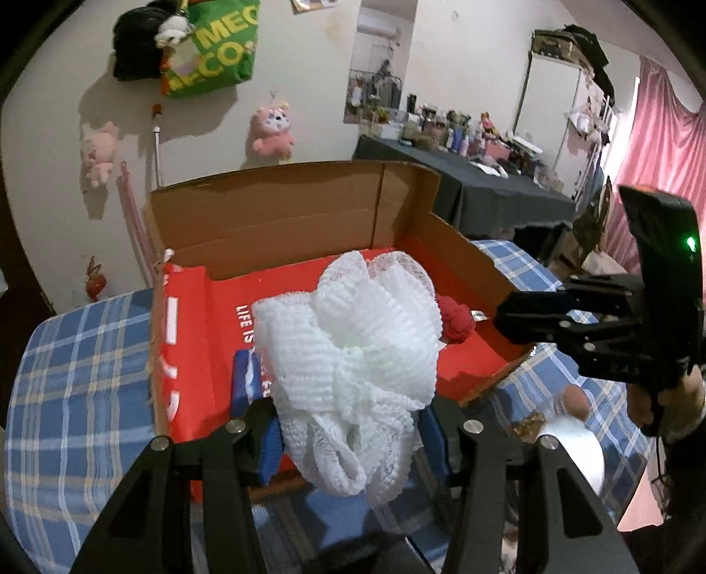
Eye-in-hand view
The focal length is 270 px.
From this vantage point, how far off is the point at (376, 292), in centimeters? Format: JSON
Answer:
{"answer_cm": 8.9}
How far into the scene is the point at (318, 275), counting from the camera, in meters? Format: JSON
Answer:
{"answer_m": 0.347}
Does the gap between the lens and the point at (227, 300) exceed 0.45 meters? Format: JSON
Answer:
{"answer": false}
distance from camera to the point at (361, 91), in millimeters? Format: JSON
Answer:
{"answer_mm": 951}
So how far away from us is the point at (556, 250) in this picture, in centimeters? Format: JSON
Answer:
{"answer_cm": 141.2}
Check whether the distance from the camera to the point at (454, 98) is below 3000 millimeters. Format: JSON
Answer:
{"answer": true}
